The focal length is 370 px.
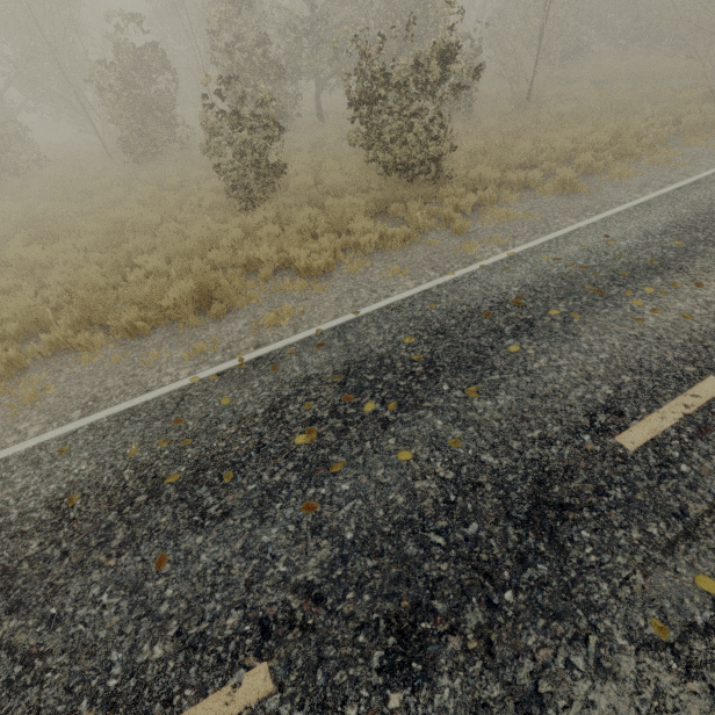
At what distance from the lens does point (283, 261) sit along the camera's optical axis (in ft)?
25.1

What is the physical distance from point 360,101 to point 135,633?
375 inches

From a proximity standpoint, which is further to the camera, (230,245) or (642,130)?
(642,130)

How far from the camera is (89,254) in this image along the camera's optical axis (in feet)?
30.7

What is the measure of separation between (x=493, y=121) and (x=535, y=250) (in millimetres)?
10367

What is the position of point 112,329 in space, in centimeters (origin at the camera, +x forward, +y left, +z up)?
(641, 427, 50)

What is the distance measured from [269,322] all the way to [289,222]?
14.0ft

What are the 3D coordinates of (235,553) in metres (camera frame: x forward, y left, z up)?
(3.17, 1.05, -1.67)

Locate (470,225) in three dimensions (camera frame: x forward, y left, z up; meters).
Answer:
(8.19, -2.49, 2.91)

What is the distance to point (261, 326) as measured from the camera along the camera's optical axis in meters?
6.18

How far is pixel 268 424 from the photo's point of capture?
14.0 ft

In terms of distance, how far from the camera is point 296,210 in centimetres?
966

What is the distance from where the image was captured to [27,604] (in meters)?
3.05

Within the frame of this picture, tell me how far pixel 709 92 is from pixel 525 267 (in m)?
14.2

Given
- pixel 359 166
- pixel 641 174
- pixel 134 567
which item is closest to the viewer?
pixel 134 567

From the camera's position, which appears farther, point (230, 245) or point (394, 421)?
point (230, 245)

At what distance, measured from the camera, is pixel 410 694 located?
2375mm

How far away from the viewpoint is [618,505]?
3.10m

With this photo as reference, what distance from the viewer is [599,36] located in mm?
24679

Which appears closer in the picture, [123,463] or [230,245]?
[123,463]

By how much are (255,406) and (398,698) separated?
9.96 feet

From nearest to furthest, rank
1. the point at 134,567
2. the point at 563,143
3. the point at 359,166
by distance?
the point at 134,567
the point at 563,143
the point at 359,166

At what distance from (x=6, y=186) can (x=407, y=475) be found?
23.1m
